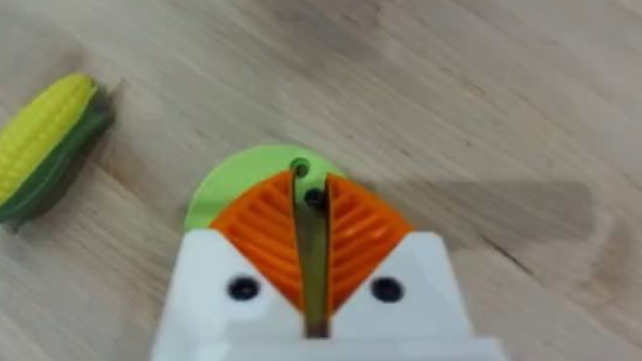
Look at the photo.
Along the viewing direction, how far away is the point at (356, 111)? 229 millimeters
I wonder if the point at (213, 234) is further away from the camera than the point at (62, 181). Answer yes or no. no
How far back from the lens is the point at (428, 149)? 226 millimeters
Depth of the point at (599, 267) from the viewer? 217 millimeters
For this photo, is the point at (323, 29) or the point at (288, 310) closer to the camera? the point at (288, 310)
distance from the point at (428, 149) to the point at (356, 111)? 42 millimeters
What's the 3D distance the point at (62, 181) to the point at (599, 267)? 277 millimeters
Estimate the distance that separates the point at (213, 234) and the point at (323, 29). 133 millimeters
